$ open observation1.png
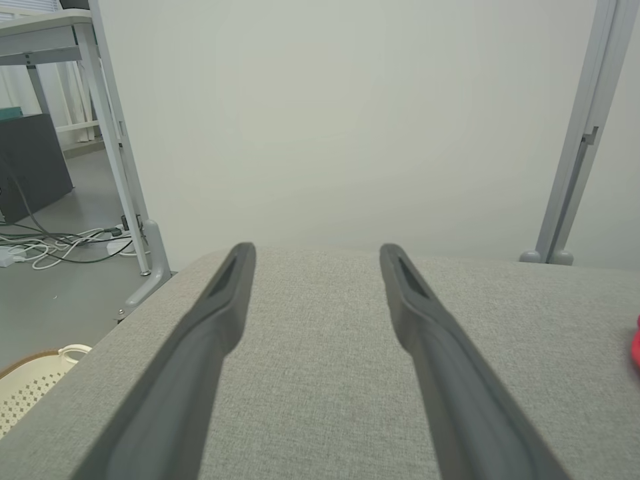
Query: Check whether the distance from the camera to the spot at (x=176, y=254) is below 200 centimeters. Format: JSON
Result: {"estimate": true}
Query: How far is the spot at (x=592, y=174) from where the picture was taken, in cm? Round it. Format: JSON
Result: {"estimate_cm": 59}
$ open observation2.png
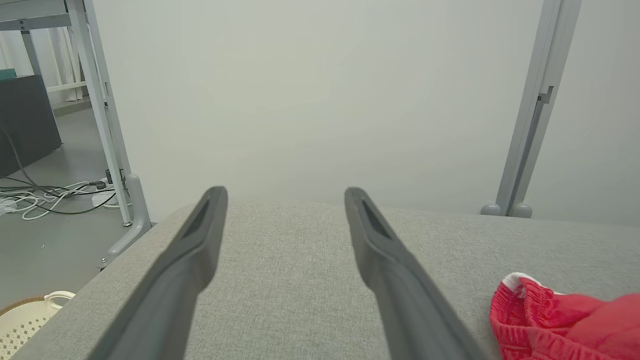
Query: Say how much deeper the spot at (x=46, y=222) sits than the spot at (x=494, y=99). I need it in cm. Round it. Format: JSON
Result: {"estimate_cm": 38}
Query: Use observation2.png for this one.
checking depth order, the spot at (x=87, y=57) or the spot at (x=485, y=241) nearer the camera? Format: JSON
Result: {"estimate": "spot at (x=485, y=241)"}
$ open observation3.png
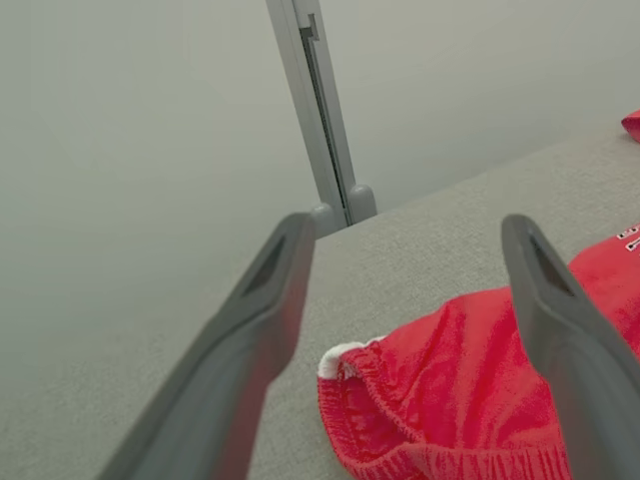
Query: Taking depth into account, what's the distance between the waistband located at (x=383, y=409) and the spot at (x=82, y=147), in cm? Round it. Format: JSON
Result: {"estimate_cm": 49}
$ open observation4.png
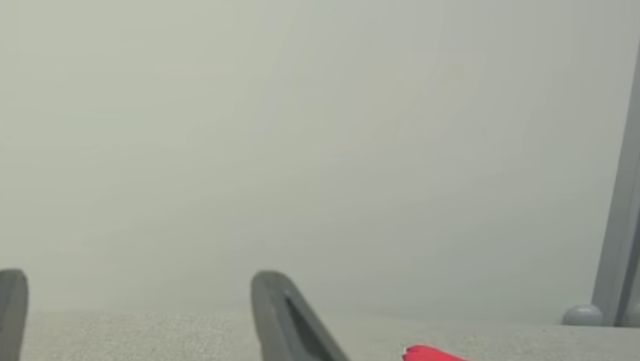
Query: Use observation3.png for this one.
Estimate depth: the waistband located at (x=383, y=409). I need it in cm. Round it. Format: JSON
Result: {"estimate_cm": 23}
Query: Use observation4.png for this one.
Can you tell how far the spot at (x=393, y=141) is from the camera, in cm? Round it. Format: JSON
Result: {"estimate_cm": 70}
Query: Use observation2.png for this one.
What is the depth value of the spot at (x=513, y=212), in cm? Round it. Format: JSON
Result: {"estimate_cm": 72}
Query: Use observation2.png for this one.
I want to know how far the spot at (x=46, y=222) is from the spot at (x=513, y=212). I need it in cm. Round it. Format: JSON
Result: {"estimate_cm": 145}
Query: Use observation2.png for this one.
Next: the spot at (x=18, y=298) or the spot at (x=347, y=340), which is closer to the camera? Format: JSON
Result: {"estimate": "spot at (x=347, y=340)"}
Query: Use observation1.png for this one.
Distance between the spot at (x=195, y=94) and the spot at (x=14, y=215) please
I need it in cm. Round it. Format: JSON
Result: {"estimate_cm": 140}
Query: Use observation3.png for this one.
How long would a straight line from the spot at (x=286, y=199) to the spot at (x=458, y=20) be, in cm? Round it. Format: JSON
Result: {"estimate_cm": 35}
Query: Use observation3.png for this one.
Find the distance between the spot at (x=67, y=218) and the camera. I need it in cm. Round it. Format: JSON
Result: {"estimate_cm": 62}
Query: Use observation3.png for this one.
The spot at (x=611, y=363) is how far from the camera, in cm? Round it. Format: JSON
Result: {"estimate_cm": 6}
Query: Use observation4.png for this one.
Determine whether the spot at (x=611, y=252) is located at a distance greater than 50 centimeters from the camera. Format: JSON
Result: {"estimate": true}
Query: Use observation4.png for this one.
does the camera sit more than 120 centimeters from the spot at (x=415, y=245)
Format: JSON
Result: {"estimate": false}
